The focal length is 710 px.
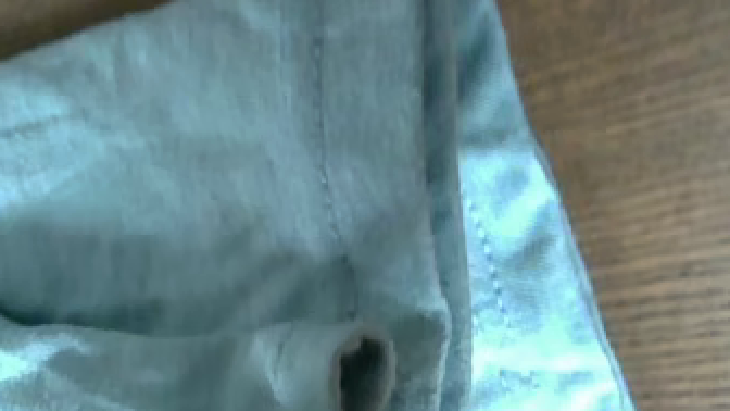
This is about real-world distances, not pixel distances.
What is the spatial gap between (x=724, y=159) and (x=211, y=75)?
8.6 centimetres

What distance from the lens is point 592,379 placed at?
129 mm

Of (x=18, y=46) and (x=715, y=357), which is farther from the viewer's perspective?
(x=18, y=46)

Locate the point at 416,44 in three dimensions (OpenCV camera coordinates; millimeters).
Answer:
(8, -25, 111)

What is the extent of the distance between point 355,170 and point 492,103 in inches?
1.02

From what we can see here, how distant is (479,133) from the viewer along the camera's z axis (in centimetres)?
11.9

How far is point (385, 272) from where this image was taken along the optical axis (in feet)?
0.438

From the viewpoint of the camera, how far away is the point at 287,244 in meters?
0.140

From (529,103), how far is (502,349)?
0.048 meters

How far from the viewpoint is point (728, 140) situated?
0.346 ft

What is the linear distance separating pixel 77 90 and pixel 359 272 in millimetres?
68

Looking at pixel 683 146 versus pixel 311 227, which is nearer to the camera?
pixel 683 146

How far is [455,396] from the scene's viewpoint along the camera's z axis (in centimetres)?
13.9

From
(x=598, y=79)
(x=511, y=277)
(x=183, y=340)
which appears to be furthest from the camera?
(x=183, y=340)

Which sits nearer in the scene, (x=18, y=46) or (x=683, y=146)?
(x=683, y=146)

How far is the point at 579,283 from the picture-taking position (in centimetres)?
12.3

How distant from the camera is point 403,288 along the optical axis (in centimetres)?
13.4

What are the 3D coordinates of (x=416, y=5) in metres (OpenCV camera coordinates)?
(0.008, -0.030, 0.108)

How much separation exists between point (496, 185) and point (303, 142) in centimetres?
3.5

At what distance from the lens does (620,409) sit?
0.130 meters

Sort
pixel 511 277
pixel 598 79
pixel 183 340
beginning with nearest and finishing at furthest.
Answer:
1. pixel 598 79
2. pixel 511 277
3. pixel 183 340

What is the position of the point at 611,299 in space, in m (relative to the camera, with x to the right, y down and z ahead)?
(0.042, 0.016, 0.123)

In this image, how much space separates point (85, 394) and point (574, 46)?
14.4 centimetres
